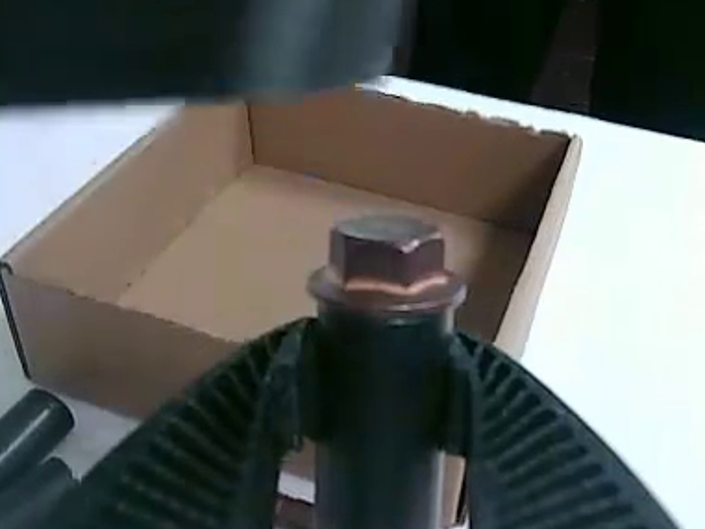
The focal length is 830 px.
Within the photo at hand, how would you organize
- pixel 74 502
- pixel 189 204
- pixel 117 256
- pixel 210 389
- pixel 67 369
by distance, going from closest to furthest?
pixel 74 502
pixel 210 389
pixel 67 369
pixel 117 256
pixel 189 204

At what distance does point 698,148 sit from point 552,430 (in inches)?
14.18

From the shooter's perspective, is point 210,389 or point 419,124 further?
point 419,124

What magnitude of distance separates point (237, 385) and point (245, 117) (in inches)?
10.88

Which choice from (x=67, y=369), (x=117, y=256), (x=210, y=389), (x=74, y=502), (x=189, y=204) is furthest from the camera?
(x=189, y=204)

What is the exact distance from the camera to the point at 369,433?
0.400 ft

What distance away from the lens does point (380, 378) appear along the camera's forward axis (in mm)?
118

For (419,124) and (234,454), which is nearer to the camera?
(234,454)

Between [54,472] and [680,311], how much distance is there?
0.231 meters

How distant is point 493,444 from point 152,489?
0.130 feet

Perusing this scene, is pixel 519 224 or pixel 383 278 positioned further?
pixel 519 224

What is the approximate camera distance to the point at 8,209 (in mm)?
362

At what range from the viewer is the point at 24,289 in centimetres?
25.6

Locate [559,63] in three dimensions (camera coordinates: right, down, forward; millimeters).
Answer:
(255, -248, 1004)

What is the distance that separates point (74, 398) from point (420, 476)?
0.185 meters

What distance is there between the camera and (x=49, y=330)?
10.40 inches

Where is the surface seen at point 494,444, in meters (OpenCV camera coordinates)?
(0.017, 0.022, 0.101)

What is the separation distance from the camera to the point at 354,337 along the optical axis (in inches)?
4.57

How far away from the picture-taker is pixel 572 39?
0.971 m

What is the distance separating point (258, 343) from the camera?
12.4cm

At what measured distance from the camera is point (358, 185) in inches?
14.90

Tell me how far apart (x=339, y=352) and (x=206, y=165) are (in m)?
0.251

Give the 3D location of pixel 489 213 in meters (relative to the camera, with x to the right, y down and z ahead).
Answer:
(0.060, -0.022, 0.359)
